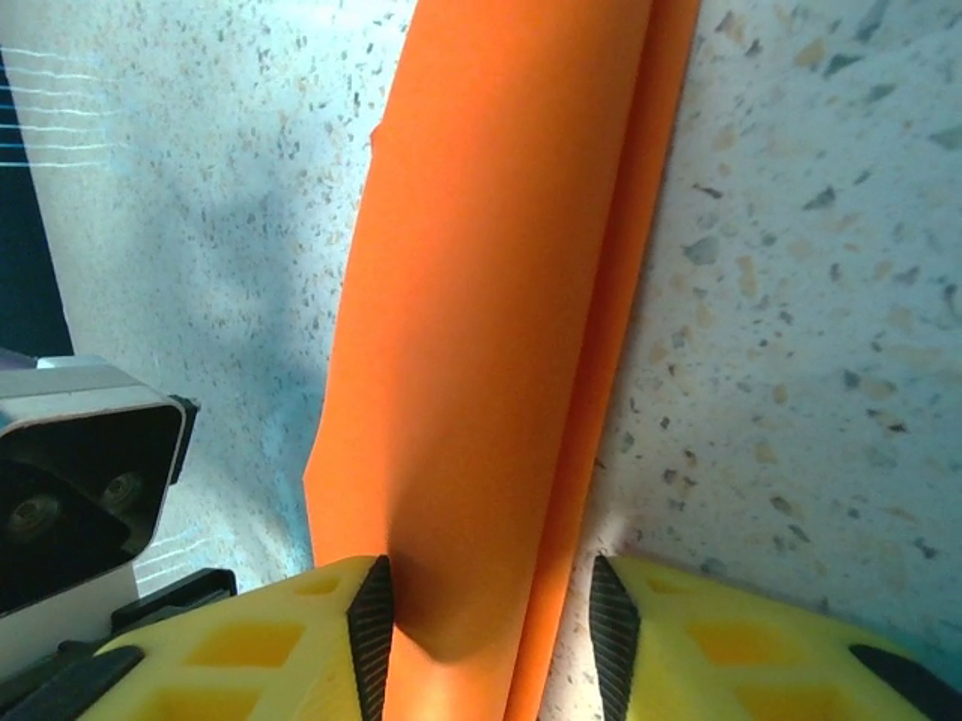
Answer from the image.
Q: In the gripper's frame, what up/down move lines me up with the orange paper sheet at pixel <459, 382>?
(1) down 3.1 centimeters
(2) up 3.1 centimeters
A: 2
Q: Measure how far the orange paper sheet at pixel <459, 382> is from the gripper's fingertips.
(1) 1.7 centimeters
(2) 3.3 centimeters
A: 2
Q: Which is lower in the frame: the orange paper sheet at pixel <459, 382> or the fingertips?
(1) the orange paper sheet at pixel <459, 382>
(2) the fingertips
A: 2
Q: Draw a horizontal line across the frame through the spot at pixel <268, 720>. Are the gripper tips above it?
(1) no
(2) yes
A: 2
